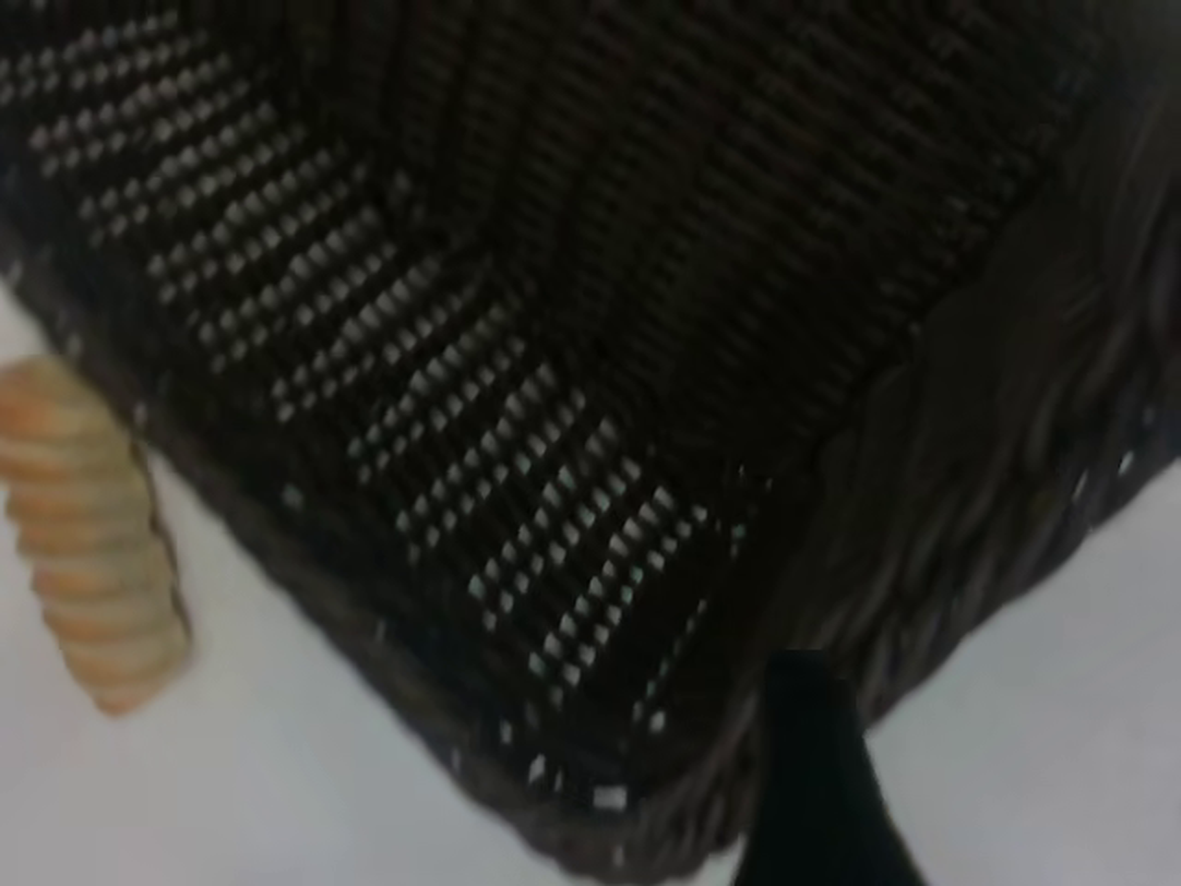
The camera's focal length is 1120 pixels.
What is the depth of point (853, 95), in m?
0.23
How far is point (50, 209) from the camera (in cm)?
26.9
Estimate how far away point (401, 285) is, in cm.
28.9
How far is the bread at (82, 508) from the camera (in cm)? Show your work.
Real span ~ 14.7 cm
Edge pixels: (33, 357), (145, 699)
Apparent span = sqrt((145 - 33)**2 + (699 - 357)**2) = 360 px
Distance from the camera = focal length * real span / apparent span = 1120 * 14.7 / 360 = 45.7 cm
